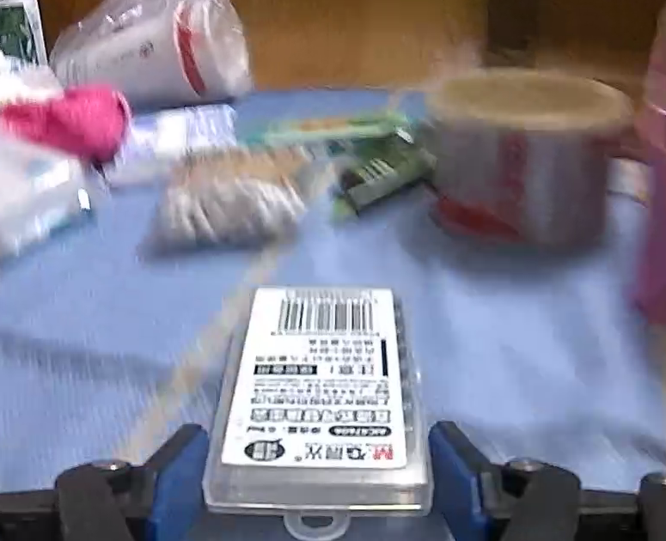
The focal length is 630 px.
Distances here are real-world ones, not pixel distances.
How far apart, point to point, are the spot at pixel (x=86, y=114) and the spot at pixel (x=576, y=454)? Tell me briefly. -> Approximately 30.3 centimetres.
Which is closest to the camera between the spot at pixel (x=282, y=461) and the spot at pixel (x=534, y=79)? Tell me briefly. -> Going with the spot at pixel (x=282, y=461).
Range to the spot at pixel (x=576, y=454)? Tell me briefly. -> The depth is 14.3 centimetres.
